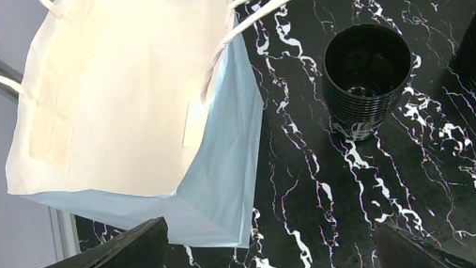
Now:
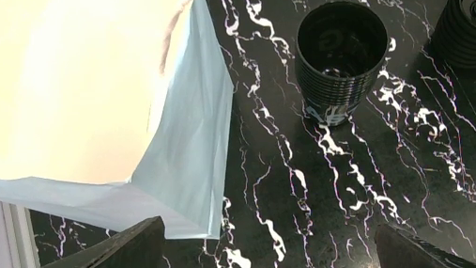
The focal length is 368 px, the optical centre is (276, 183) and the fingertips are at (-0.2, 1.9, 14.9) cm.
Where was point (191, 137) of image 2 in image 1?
[226, 154]
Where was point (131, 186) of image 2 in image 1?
[176, 198]
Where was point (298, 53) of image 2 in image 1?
[325, 72]
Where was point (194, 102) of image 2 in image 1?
[230, 123]
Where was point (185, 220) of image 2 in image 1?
[218, 230]
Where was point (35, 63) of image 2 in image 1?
[90, 87]
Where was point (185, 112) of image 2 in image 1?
[222, 132]
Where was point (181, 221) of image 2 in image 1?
[215, 230]
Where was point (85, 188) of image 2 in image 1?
[136, 200]
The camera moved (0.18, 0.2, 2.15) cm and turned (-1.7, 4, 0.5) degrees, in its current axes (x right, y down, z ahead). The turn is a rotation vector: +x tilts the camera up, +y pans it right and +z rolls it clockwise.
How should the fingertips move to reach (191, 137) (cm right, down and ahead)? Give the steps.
Match in image 1: (226, 154)
Lens distortion: small
With the camera's turn undone = (226, 154) rotated by (1.7, -4, -0.5) degrees = (199, 143)
Parallax in x = 199 − 191 = 8 px, too small to triangulate
Estimated depth ≈ 27.5 cm
Right of the camera = (x − centre x) × depth / focal length = (191 − 276) × 27.5 / 368 = -6.4 cm
Down from the camera = (y − centre y) × depth / focal length = (137 − 183) × 27.5 / 368 = -3.4 cm
Offset = (right, down, depth) − fingertips = (-6.4, -3.4, 27.5) − (-0.2, 1.9, 14.9) = (-6.2, -5.3, 12.6) cm
Between the fingers? no
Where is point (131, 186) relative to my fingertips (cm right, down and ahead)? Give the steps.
Match in image 1: (176, 198)
Lens distortion: small
With the camera's turn undone = (176, 198) rotated by (1.7, -4, -0.5) degrees = (148, 188)
Parallax in x = 148 − 131 = 17 px
Pixels from centre = 148 − 276 = -128 px
Depth = (focal length × move right − pixels from centre × move ahead) / parallax = (368 × 0.18 − (-128) × 2.15) / 17 = (66.24 − (-275.2)) / 17 = 341.44 / 17 = 20.1 cm
Right of the camera = (x − centre x) × depth / focal length = (131 − 276) × 20.1 / 368 = -7.9 cm
Down from the camera = (y − centre y) × depth / focal length = (186 − 183) × 20.1 / 368 = 0.2 cm
Offset = (right, down, depth) − fingertips = (-7.9, 0.2, 20.1) − (-0.2, 1.9, 14.9) = (-7.7, -1.7, 5.2) cm
Between the fingers? no
